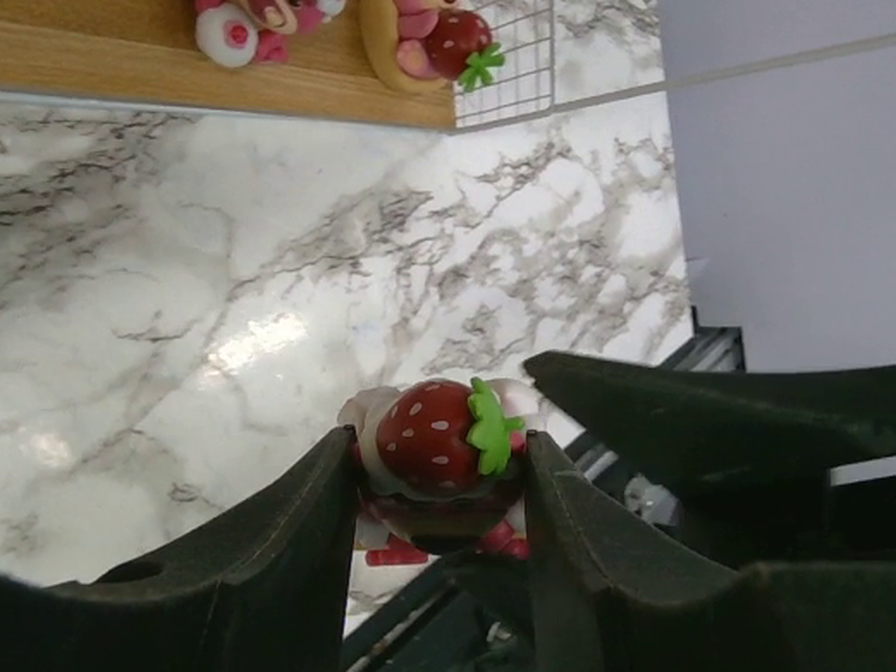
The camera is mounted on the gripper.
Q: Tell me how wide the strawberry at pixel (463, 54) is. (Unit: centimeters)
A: around 3.2 cm
